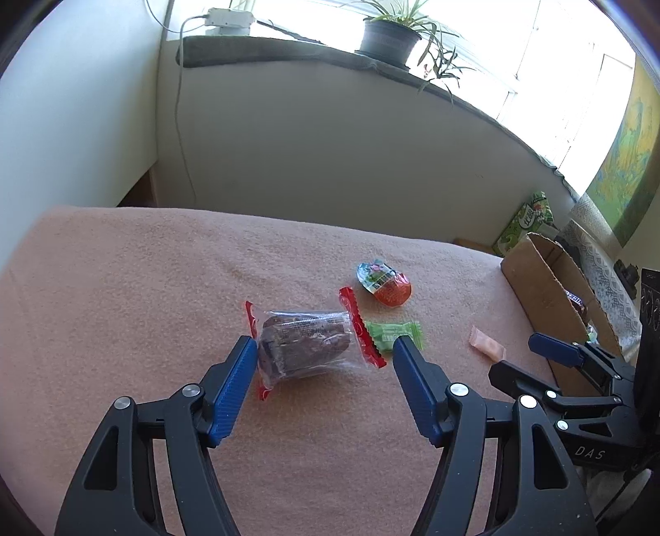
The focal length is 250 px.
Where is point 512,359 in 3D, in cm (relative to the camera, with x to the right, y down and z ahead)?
(18.1, 8.3, 18.6)

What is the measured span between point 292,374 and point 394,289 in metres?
0.107

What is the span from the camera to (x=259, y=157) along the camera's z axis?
54.2 cm

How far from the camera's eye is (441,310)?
20.7 centimetres

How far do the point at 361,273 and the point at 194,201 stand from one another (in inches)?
23.23

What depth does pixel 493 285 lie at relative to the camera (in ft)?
0.824

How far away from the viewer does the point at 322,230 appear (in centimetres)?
23.6

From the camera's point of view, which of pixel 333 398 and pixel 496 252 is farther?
pixel 496 252

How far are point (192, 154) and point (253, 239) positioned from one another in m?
0.477

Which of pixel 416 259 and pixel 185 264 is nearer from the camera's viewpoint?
pixel 185 264

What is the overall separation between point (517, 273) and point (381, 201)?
0.484m

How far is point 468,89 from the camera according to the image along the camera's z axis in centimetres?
100.5

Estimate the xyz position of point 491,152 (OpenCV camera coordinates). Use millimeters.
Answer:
(492, -361, 571)

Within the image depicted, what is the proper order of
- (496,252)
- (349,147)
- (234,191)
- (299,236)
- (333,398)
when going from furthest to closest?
(496,252), (234,191), (349,147), (299,236), (333,398)

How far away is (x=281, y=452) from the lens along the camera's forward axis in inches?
4.26

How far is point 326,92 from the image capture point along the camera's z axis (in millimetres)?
446

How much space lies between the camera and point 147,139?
41.7 centimetres

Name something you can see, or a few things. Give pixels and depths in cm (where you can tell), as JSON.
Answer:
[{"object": "clear-wrapped brown cake", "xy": [305, 344]}, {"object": "orange-red jelly cup", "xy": [385, 282], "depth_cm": 19.0}, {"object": "green carton", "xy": [523, 222], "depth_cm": 72.1}, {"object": "pink candy", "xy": [487, 349], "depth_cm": 18.5}, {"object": "green candy", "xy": [392, 334]}, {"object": "potted plant", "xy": [390, 37]}]
